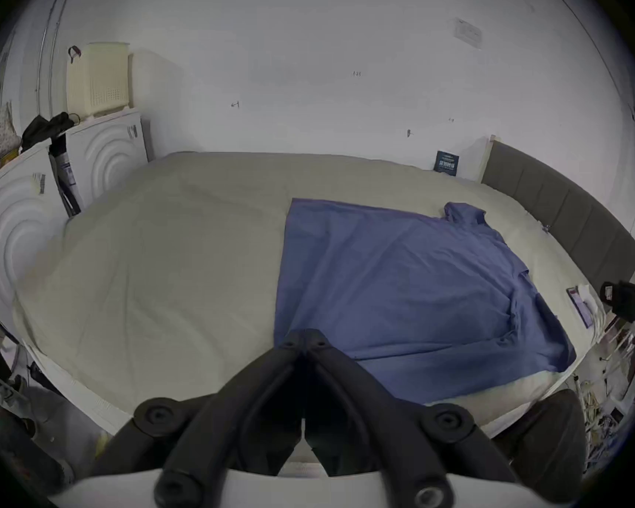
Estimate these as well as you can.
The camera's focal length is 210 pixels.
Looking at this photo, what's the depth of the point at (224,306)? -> From where the picture was taken, the point at (224,306) is about 27.3 centimetres away.
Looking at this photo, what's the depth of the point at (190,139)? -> From where the picture was taken, the point at (190,139) is about 97.8 centimetres away.
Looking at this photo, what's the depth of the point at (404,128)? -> From where the picture was taken, the point at (404,128) is about 97.7 centimetres away.
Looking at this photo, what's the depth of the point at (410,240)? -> From where the picture was taken, the point at (410,240) is about 42.5 centimetres away.
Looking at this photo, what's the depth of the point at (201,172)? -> From where the picture was taken, the point at (201,172) is about 69.0 centimetres away.
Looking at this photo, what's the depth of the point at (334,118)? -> From where the picture was taken, the point at (334,118) is about 95.6 centimetres away.
